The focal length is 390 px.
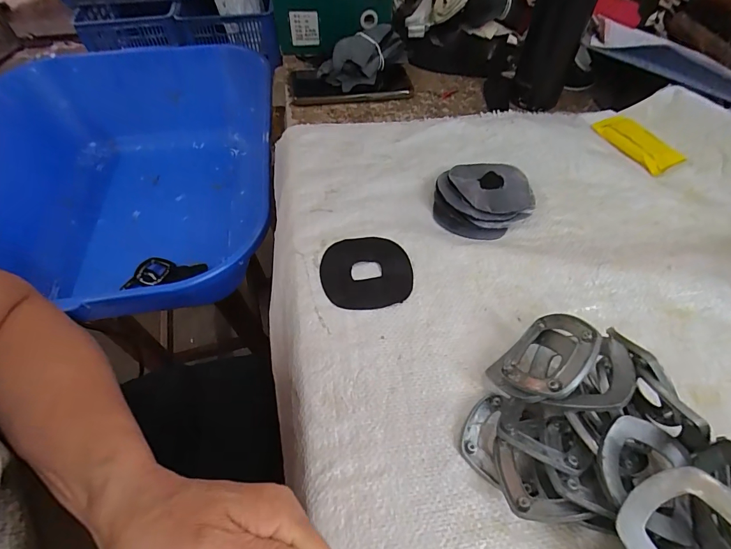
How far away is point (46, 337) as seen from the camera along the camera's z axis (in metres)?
0.249

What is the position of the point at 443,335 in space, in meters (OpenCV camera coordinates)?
(0.064, 0.050, 0.317)

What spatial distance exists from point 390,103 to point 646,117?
32.7 centimetres

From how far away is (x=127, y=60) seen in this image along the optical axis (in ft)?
2.565

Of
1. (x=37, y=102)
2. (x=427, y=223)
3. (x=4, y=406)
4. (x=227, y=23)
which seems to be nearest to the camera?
(x=4, y=406)

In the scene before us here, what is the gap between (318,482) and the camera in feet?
0.825

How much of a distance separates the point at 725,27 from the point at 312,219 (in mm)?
689

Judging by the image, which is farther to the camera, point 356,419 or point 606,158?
point 606,158

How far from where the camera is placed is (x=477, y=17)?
24.49 inches

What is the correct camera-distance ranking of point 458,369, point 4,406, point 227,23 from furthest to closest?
point 227,23 → point 458,369 → point 4,406

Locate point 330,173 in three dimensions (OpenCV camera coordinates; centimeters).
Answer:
(-4.0, -11.3, 43.3)

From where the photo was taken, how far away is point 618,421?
9.13 inches

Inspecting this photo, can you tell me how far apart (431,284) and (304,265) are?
0.384 ft

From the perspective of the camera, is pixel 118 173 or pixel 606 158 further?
pixel 118 173

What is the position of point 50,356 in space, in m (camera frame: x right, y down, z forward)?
(-0.197, 0.051, 0.243)

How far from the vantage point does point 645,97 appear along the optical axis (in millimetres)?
496

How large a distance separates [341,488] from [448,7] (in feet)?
2.429

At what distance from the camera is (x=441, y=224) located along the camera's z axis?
1.283ft

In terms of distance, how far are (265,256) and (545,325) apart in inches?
37.51

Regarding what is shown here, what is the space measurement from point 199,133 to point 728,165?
890 millimetres

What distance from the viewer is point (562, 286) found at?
0.340 metres

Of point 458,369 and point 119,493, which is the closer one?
point 119,493

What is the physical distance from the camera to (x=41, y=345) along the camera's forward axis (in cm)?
24.5
